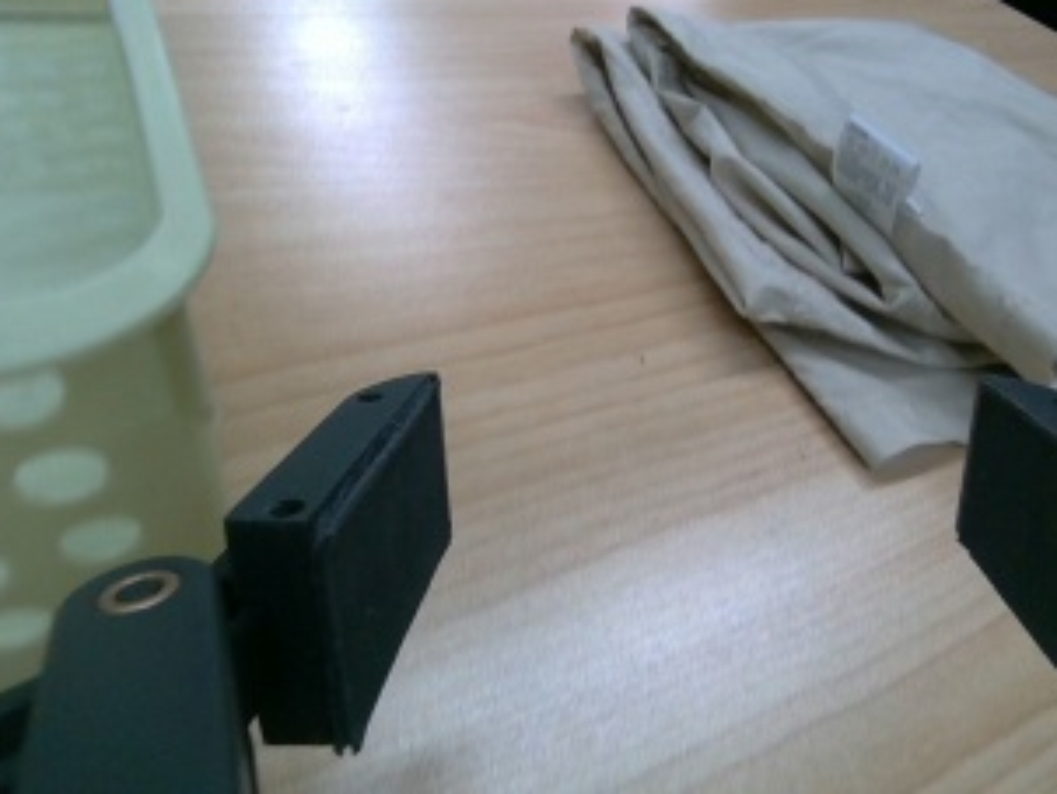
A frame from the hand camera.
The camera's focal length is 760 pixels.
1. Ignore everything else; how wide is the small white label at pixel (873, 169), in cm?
2.5cm
